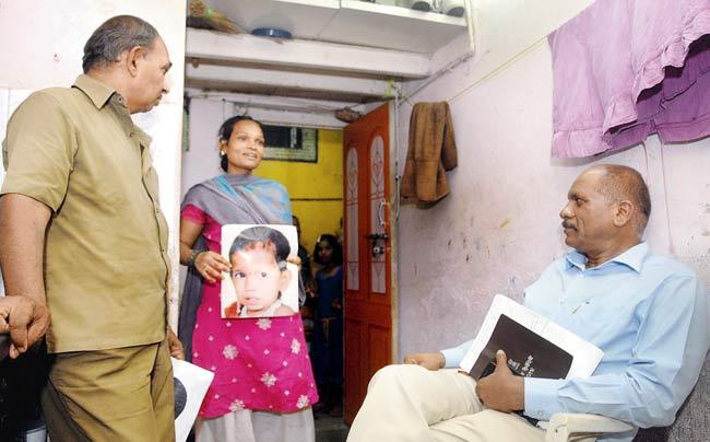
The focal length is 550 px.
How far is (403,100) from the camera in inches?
151

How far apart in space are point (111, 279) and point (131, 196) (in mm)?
223

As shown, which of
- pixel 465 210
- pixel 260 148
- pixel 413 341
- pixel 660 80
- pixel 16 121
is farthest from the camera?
pixel 413 341

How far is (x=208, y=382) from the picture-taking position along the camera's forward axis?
172 cm

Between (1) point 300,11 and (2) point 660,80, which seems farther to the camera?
(1) point 300,11

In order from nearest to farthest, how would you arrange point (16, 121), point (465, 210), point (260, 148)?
point (16, 121)
point (260, 148)
point (465, 210)

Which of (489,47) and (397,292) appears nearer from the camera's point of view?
(489,47)

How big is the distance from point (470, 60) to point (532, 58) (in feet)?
1.96

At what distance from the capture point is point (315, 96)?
14.2 feet

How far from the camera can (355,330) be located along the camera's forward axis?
4230 mm

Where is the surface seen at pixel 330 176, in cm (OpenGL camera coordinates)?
(-29, 52, -647)

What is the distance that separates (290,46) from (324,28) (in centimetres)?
25

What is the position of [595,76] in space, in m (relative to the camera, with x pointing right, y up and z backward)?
(0.83, 0.50, -1.90)

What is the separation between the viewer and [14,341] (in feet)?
3.33

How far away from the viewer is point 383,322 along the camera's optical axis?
379 cm

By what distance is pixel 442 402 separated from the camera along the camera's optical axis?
1.53m

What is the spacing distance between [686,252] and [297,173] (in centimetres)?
492

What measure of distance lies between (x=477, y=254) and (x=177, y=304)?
1.51 m

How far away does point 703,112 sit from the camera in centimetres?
158

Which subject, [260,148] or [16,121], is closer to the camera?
[16,121]

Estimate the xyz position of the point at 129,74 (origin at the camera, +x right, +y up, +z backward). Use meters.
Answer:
(-0.64, 0.41, -1.55)

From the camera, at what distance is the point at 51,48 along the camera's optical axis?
213cm

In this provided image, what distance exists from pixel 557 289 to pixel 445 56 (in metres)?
1.90
